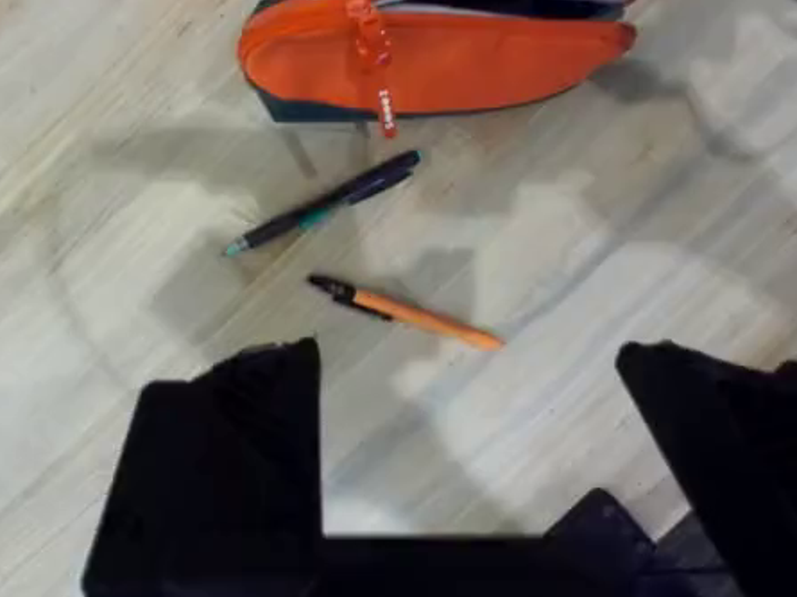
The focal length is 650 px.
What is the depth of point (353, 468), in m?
0.463
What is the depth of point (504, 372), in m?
0.468
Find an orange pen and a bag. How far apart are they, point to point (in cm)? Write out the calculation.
Orange pen: pixel (409, 314), depth ≈ 44.5 cm
Bag: pixel (436, 60), depth ≈ 35.7 cm
Offset across the image ≈ 14.0 cm
Depth offset = 44.5 - 35.7 = 8.8 cm
Straight-line distance = √(offset across the image² + depth offset²) = √(14.0² + 8.8²) = 16.5 cm
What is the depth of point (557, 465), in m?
0.483
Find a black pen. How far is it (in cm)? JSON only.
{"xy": [328, 205], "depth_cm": 42.9}
